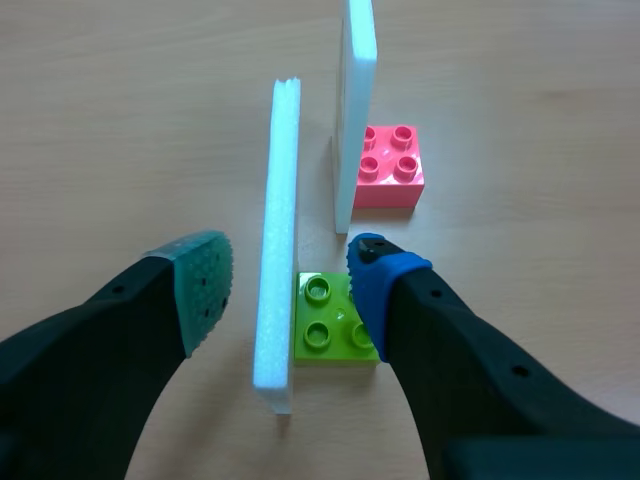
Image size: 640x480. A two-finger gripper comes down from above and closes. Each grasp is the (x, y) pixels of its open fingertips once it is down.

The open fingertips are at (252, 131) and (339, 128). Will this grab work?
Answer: No

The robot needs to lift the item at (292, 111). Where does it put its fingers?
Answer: [[237, 254], [336, 255]]

